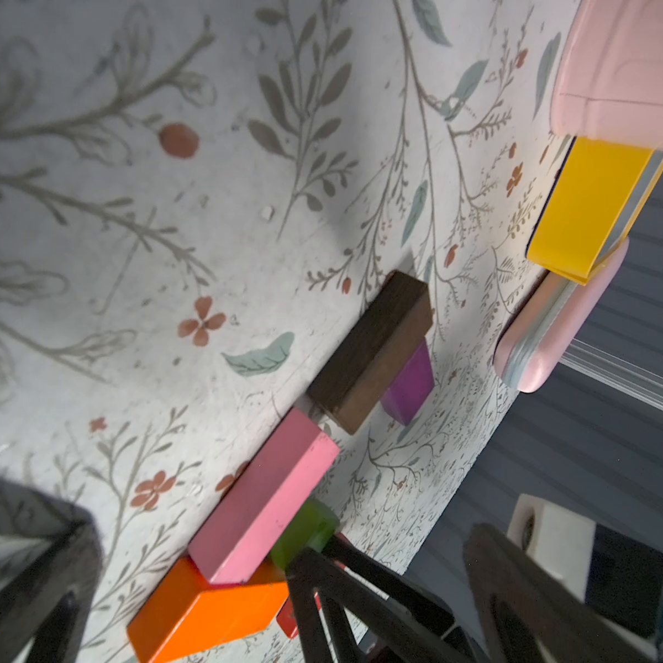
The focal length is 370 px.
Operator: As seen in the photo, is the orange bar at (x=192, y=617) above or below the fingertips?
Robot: below
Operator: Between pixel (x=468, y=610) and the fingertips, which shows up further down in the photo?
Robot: pixel (x=468, y=610)
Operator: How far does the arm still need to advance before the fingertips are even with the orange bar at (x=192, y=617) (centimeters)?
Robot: 0.9 cm
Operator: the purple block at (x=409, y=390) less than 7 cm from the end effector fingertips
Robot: no
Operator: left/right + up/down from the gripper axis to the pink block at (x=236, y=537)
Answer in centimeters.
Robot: left 1.7 cm; down 2.8 cm
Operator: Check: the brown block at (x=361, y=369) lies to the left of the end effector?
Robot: no
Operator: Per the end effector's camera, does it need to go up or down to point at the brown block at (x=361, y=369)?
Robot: up
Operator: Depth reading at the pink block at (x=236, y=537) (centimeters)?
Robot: 12.7 cm
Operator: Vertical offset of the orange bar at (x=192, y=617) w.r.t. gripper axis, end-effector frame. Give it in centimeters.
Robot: down 4.9 cm
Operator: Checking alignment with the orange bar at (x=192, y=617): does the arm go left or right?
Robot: left
